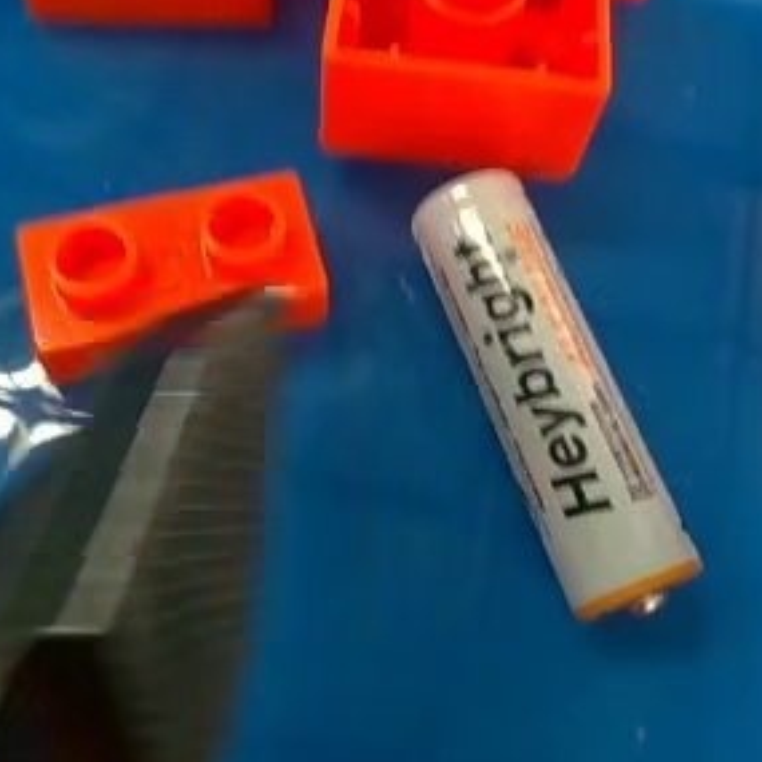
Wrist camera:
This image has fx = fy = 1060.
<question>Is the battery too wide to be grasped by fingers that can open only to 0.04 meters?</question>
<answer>no</answer>
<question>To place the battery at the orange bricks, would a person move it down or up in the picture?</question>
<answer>up</answer>
